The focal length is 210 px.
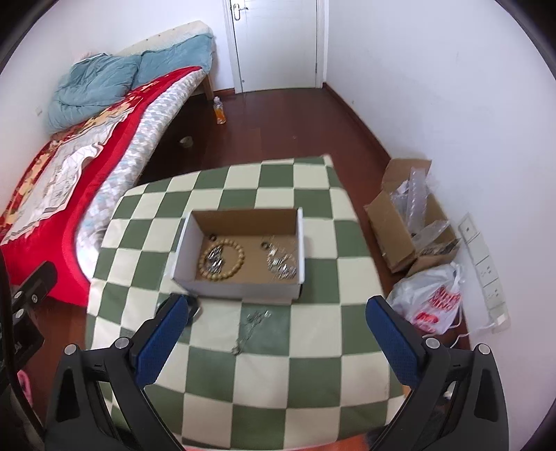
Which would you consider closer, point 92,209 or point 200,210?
point 200,210

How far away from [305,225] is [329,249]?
0.064 m

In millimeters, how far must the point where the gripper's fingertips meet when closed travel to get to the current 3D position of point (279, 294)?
177

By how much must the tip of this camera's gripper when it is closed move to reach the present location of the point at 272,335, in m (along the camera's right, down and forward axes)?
(-0.006, 0.109, 0.161)

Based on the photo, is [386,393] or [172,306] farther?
[386,393]

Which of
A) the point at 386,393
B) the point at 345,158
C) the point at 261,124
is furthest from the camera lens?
the point at 261,124

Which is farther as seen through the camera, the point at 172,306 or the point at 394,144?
the point at 394,144

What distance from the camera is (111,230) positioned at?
413 mm

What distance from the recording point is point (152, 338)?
68 millimetres

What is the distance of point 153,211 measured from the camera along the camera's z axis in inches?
17.12

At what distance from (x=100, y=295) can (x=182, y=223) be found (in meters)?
0.246

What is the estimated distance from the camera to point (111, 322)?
0.964 ft

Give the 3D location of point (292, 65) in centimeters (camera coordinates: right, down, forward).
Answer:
(16.1, -175.1, 168.3)

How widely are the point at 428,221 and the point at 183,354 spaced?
0.968m

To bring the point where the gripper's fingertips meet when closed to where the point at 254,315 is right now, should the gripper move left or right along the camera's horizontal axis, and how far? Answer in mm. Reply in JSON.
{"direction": "left", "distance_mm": 35}

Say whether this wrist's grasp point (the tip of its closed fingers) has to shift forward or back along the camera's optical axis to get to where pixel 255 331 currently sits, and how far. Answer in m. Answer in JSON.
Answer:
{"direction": "forward", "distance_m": 0.165}

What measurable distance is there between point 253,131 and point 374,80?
916 mm

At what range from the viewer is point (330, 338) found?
0.282 metres

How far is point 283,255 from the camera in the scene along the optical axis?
360 mm

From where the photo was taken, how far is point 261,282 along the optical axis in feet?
1.103

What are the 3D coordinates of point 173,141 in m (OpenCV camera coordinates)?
(-0.807, -0.742, 1.421)

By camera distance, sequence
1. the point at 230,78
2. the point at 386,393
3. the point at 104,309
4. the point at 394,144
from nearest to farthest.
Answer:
the point at 386,393, the point at 104,309, the point at 394,144, the point at 230,78

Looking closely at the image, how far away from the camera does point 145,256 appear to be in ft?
1.213

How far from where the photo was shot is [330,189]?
43.9 centimetres

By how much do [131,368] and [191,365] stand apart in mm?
269

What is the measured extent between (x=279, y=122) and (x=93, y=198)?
1.375m

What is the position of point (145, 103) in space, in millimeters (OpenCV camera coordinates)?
(-663, -674, 782)
